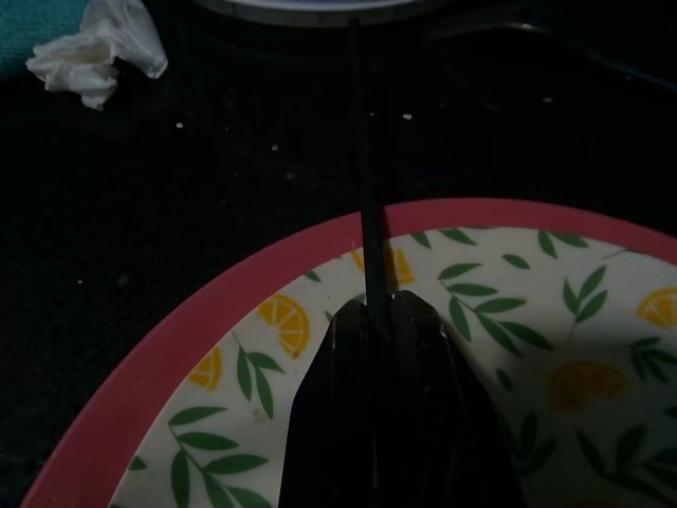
Please identify which of the spot at (634, 373) and the spot at (647, 248) is nearest the camera.

The spot at (634, 373) sits closer.

Say which is nearer to the lens: the spot at (167, 386) or the thin dark stick located at (370, 228).

Pretty sure it's the spot at (167, 386).

Straight-line distance, the spot at (167, 386) to the thin dark stick located at (370, 228)?

I get 2.7 in.

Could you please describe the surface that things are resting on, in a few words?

A dark, speckled countertop or tabletop

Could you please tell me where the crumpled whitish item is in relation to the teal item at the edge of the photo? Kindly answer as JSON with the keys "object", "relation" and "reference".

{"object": "crumpled whitish item", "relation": "next to", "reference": "teal item"}

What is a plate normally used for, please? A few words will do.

Serving or holding food

